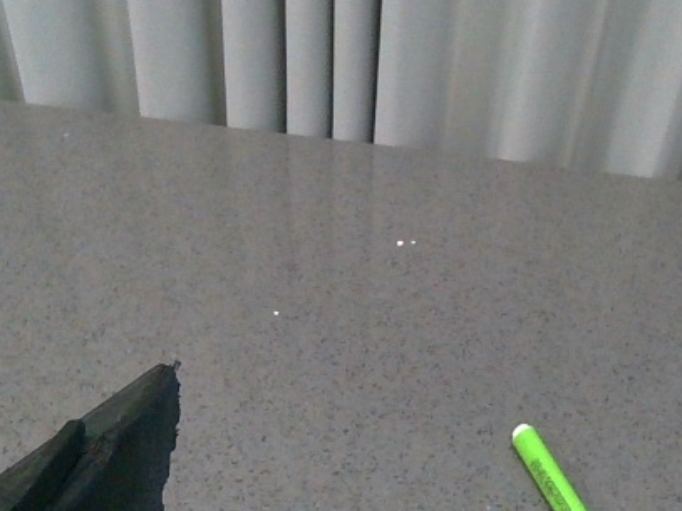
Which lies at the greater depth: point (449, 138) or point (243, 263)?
Point (449, 138) is deeper.
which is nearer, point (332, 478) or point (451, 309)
Point (332, 478) is closer to the camera.
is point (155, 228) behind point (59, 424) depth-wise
yes
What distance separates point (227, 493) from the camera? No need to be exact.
36 centimetres.
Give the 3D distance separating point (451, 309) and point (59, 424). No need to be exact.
It comes to 26 centimetres.
